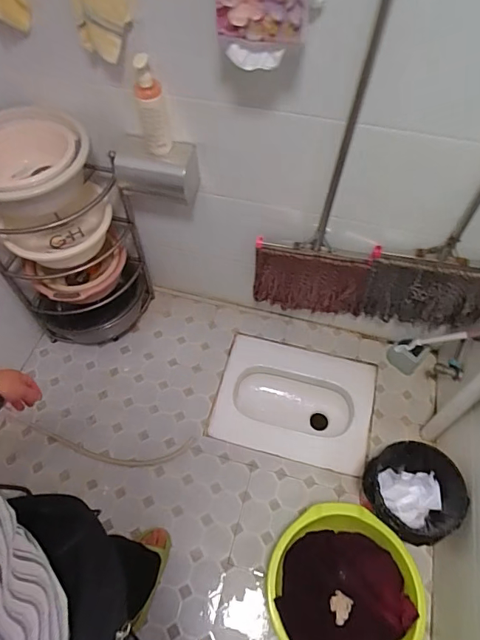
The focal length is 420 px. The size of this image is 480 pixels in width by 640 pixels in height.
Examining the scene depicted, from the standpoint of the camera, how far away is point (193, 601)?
4.037 ft

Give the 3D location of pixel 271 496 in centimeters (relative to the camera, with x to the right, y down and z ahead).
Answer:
(10.3, 57.9, 137.5)

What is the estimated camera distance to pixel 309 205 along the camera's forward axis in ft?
4.165

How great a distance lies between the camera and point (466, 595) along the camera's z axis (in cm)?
117.4

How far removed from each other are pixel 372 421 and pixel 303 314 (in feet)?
1.622

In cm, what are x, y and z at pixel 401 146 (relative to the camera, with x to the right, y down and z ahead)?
(39.7, -42.6, 103.2)

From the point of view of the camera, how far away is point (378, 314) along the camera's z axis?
1.461 m

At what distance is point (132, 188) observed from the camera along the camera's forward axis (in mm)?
1230

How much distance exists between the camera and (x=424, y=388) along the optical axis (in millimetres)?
1579

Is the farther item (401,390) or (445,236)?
(401,390)

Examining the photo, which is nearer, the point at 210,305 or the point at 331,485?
the point at 331,485

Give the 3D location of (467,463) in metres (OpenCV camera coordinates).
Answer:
(0.679, 0.428, 1.251)

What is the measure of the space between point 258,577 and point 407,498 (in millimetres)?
502

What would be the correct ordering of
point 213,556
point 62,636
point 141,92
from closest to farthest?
point 62,636, point 141,92, point 213,556

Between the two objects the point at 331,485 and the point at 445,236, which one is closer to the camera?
the point at 445,236

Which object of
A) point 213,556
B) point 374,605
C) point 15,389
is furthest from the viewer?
point 213,556

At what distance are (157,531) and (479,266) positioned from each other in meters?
1.243

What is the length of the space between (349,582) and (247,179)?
1177 mm

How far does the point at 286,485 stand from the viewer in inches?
54.84

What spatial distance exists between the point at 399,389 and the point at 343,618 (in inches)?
30.82

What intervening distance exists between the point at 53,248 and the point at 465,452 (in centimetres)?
143.2

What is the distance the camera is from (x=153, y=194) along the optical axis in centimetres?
122.2

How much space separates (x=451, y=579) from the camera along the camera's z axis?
1210mm
